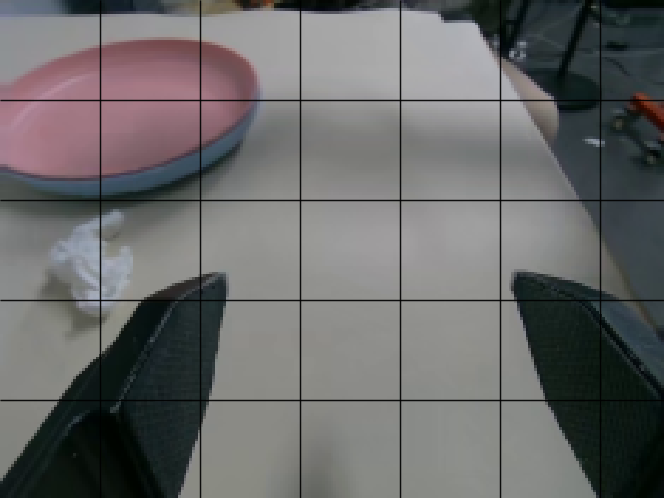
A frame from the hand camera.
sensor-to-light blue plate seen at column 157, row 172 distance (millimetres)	245
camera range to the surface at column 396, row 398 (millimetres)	168
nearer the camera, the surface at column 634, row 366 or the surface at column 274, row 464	surface at column 634, row 366
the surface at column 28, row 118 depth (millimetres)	311
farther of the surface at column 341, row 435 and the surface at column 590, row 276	surface at column 590, row 276
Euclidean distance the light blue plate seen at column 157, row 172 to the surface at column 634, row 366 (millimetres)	247
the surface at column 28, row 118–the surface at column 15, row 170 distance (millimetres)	103
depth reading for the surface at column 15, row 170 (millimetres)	238
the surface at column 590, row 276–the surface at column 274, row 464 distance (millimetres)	184
